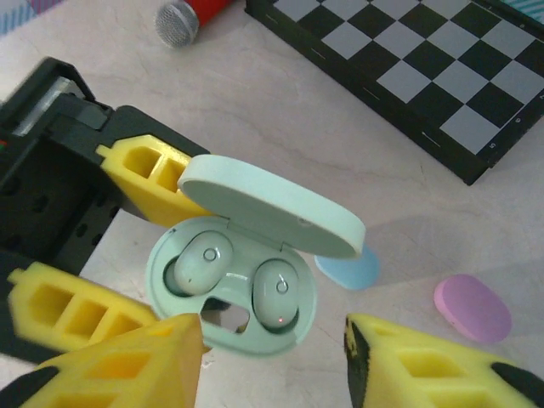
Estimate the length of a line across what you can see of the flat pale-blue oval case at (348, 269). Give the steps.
Real span ≈ 4.8 cm
Opposite edges: (326, 275), (379, 263)
Span in pixels = √((379 − 326)² + (275 − 263)²) = 54 px
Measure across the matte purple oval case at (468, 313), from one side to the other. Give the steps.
Real span ≈ 4.4 cm
Opposite edges: (454, 328), (492, 290)
Span in pixels = √((492 − 454)² + (328 − 290)²) = 54 px
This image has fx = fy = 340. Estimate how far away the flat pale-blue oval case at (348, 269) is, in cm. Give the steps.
Distance = focal length × real span / span in pixels = 340 × 4.8 / 54 = 30.2 cm
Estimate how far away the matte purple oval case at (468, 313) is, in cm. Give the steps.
Distance = focal length × real span / span in pixels = 340 × 4.4 / 54 = 27.7 cm
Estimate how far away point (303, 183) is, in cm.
35.0
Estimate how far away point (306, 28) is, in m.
0.374
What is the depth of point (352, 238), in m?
0.091
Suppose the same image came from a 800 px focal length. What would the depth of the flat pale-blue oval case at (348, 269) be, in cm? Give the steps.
Distance = focal length × real span / span in pixels = 800 × 4.8 / 54 = 71.1 cm
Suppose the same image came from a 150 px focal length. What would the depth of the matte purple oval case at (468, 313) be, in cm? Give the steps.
Distance = focal length × real span / span in pixels = 150 × 4.4 / 54 = 12.2 cm
